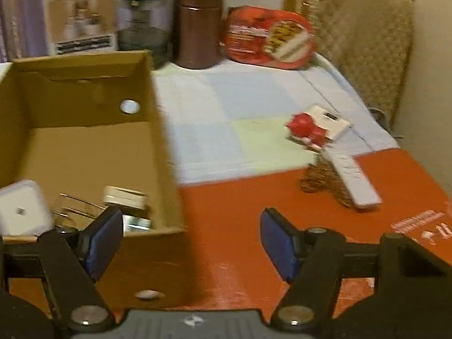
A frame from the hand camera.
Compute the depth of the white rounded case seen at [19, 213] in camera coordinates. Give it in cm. About 36.4 cm
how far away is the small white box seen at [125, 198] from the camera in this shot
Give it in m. About 0.394 m
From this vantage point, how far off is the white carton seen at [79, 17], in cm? About 61.5 cm
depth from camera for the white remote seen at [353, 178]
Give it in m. About 0.470 m
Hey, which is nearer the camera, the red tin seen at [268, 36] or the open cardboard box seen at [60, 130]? The open cardboard box
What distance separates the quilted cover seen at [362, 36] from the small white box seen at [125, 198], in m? About 0.813 m
